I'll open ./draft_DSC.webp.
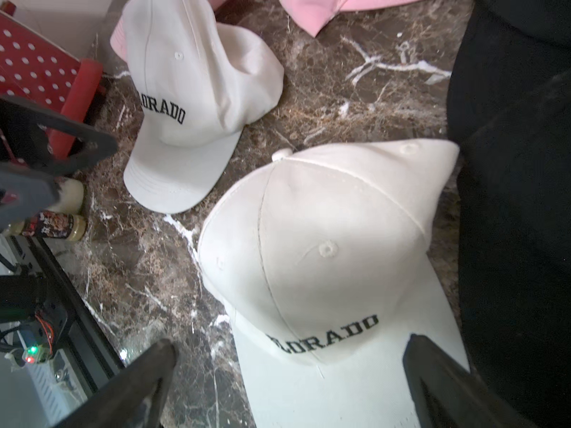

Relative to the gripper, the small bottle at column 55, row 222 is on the left.
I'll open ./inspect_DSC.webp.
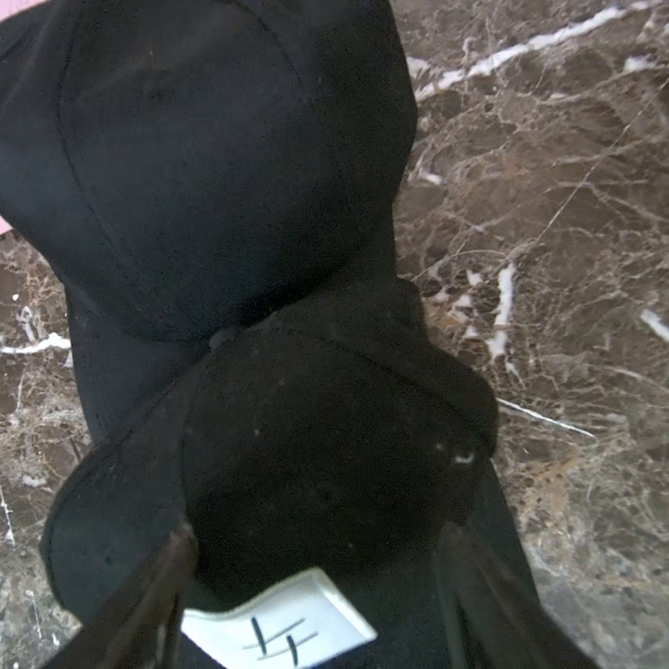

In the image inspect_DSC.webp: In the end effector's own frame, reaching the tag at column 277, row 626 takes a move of 1 centimetre left, 2 centimetres down and 1 centimetre back.
